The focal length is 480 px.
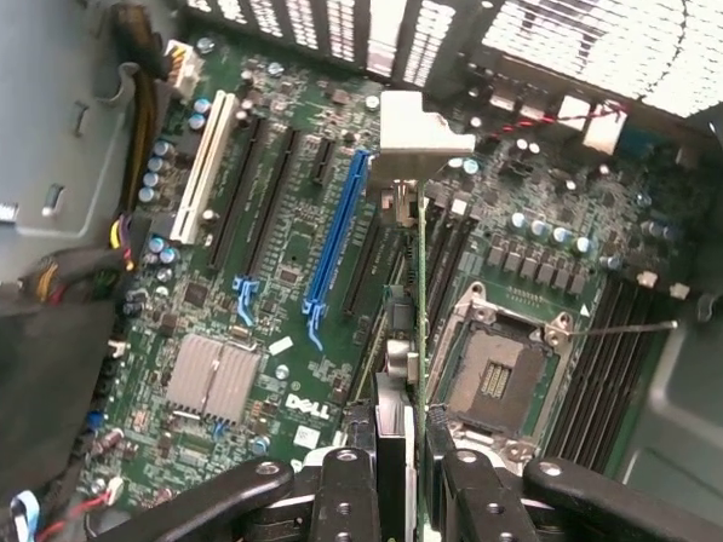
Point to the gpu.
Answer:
(406,335)

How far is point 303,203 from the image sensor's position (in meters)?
0.276

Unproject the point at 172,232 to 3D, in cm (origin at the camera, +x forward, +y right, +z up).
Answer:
(26.2, -10.3, 2.1)

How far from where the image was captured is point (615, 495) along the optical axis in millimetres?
90

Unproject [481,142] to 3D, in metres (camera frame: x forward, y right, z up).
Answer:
(0.275, 0.069, 0.074)

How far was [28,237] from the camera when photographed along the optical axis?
0.208 m

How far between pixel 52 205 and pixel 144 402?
0.405 feet

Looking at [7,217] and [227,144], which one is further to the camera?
[227,144]

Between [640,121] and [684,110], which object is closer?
[684,110]

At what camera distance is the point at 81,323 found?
22.4 centimetres

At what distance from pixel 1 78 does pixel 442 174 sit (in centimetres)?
20.4

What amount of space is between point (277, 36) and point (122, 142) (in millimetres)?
101

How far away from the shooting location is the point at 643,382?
281mm

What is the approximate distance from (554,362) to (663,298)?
0.075 meters

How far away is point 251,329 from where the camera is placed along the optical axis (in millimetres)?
277

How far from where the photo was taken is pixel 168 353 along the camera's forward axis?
0.911 feet

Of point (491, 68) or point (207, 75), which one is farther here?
point (207, 75)

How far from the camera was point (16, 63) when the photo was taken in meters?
0.174
